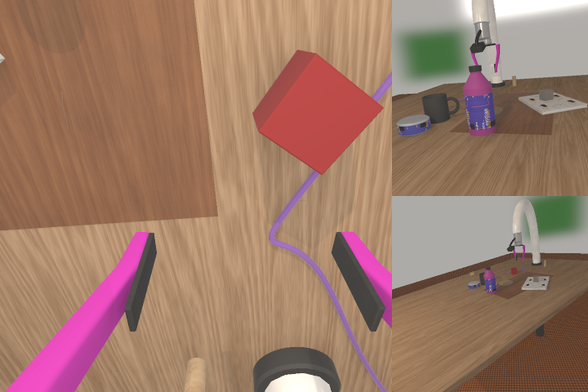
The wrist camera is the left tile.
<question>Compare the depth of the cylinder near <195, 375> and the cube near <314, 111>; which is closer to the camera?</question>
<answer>The cube</answer>
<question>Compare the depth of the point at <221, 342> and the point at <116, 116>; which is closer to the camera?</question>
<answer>The point at <116, 116></answer>
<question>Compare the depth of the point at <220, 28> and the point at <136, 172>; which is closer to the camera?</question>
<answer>The point at <220, 28></answer>
